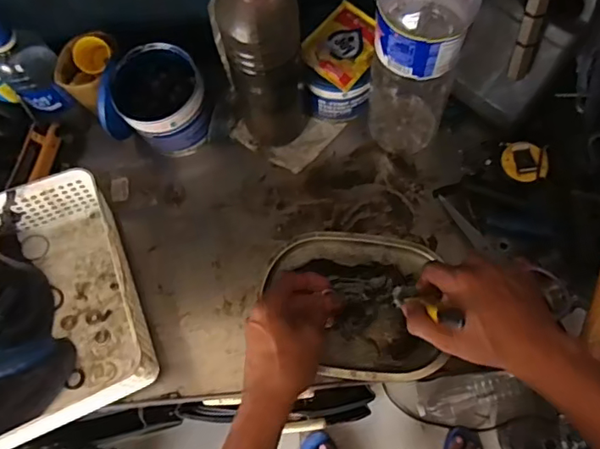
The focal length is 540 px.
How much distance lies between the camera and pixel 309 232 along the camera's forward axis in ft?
2.048

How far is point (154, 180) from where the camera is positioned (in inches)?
26.99

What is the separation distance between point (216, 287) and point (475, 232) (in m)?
0.307

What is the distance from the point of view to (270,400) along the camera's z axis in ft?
1.490

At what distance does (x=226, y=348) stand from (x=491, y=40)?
45.8 centimetres

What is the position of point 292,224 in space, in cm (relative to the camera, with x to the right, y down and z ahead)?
(-0.7, 0.0, 64.7)

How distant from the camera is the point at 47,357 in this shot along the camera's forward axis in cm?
59.0

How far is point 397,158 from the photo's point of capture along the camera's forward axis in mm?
667

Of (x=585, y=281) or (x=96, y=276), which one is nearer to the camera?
(x=585, y=281)

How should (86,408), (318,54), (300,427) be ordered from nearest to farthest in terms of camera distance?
1. (86,408)
2. (318,54)
3. (300,427)

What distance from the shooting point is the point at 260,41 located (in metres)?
0.479

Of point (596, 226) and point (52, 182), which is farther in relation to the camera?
point (52, 182)

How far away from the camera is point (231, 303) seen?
0.618 m

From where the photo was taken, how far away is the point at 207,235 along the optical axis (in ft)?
2.149

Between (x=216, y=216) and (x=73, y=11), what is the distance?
0.924ft

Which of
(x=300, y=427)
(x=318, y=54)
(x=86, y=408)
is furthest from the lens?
(x=300, y=427)

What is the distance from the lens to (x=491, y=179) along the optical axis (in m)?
0.624

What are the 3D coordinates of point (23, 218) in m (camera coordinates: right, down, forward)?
(-0.307, -0.008, 0.627)

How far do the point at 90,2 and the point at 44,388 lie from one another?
16.65 inches

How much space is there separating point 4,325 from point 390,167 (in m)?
0.468

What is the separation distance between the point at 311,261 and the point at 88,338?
0.257m

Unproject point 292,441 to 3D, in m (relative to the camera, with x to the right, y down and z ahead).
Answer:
(-0.014, 0.541, 1.355)
